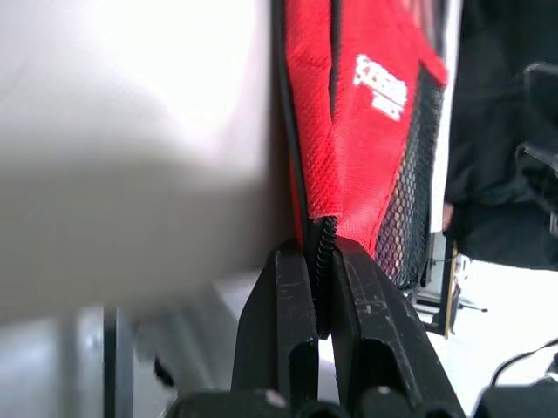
distance from camera to the spot at 371,338	2.4 inches.
distance from the spot at 313,84 to the spot at 418,140	3.8 inches.
estimated depth of the spot at 163,29	2.9 inches.
camera-to-spot at 313,84 distance	3.7 inches.
the spot at 418,140 or the spot at 391,193 in front	The spot at 391,193.
range the spot at 388,179 to the spot at 425,126	2.3 inches.
